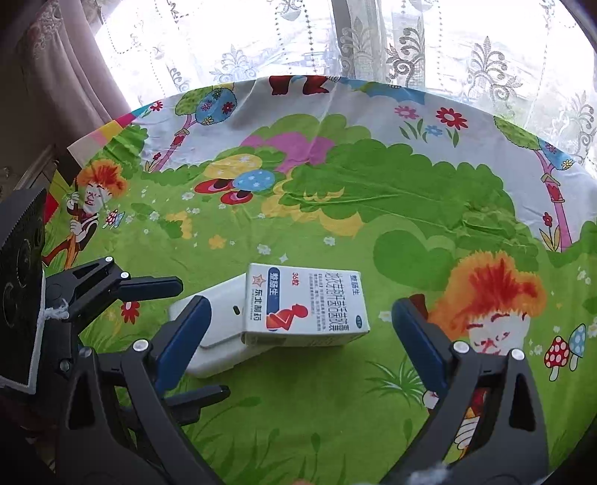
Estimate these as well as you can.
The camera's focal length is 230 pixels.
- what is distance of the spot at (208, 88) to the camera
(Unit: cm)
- approx. 37.7 cm
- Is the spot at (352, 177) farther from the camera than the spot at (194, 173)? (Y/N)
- N
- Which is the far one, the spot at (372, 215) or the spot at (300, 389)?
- the spot at (372, 215)
